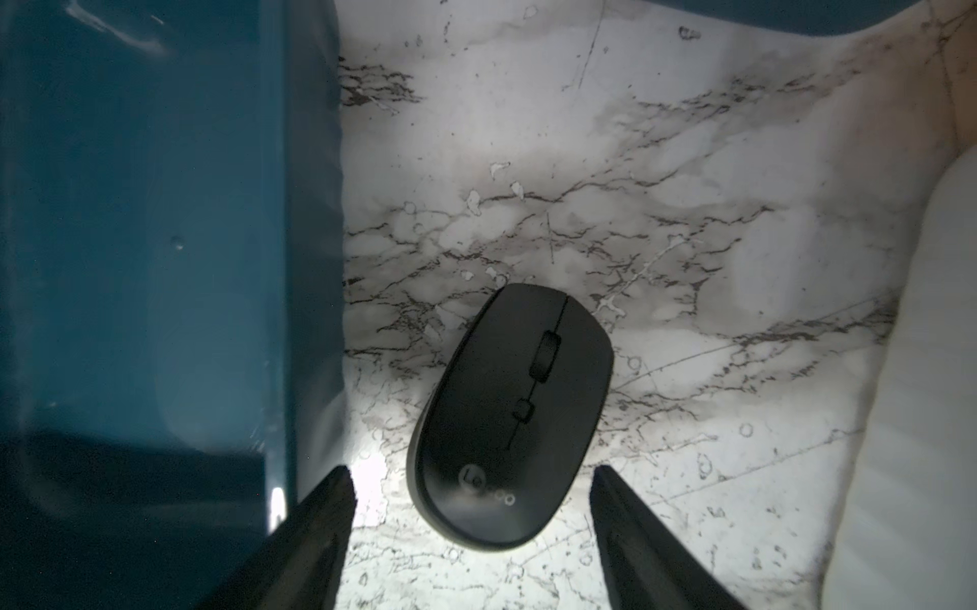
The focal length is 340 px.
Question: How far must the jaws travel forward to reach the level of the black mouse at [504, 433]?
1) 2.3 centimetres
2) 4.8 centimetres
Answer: 1) 2.3 centimetres

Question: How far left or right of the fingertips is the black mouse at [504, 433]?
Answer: 0.8 centimetres right

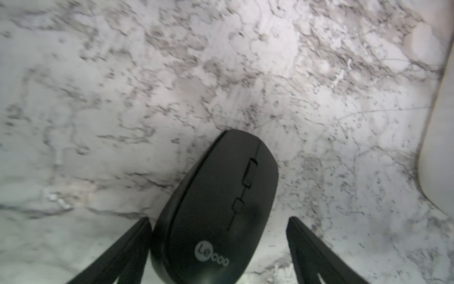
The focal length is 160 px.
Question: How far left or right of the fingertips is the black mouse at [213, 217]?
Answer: 0.5 centimetres left

